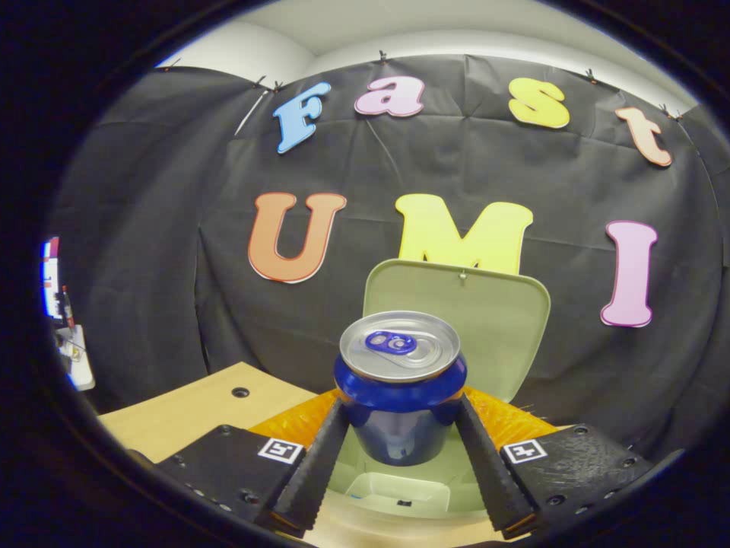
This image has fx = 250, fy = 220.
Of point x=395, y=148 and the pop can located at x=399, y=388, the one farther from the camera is point x=395, y=148.
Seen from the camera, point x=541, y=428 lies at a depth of 6.2 centimetres.
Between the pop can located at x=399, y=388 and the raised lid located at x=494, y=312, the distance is 16.3 centimetres.
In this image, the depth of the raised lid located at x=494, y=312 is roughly 21.0 centimetres.
